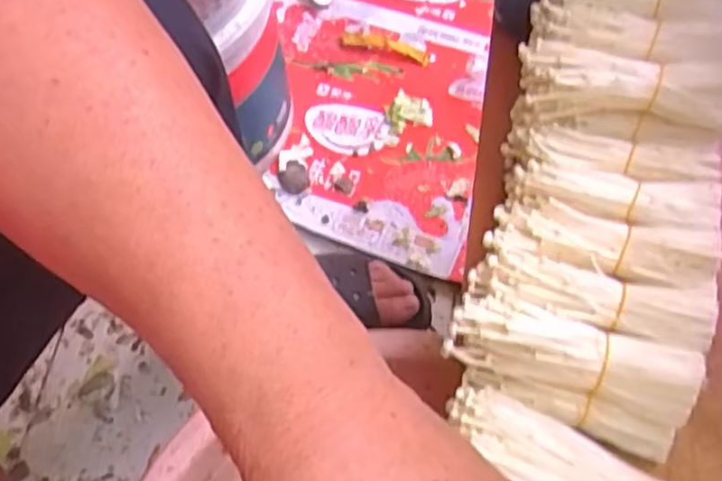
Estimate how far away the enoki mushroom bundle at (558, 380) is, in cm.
37.2
